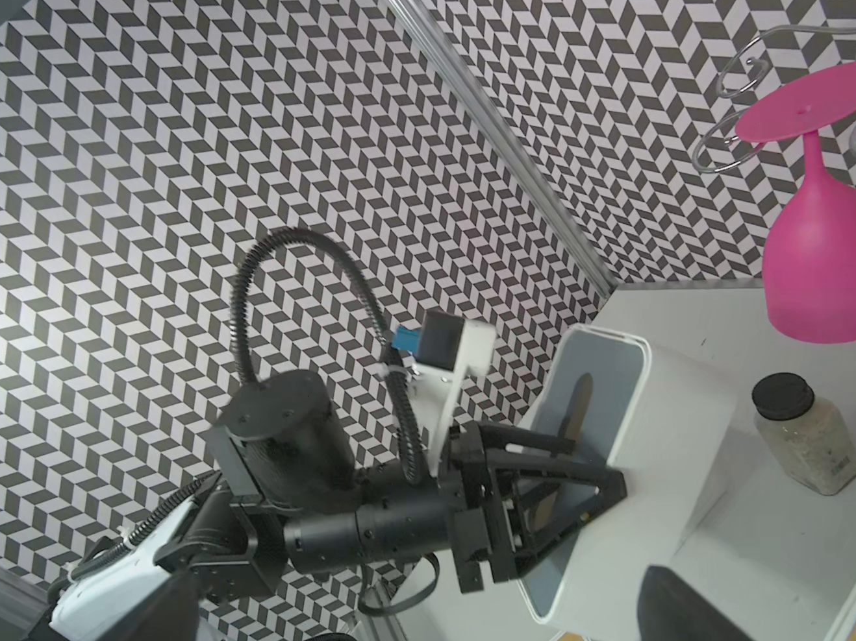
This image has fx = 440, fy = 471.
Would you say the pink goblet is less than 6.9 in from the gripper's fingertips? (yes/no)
No.

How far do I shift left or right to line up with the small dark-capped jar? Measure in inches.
13.6 to the right

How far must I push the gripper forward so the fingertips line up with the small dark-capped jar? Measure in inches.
9.3

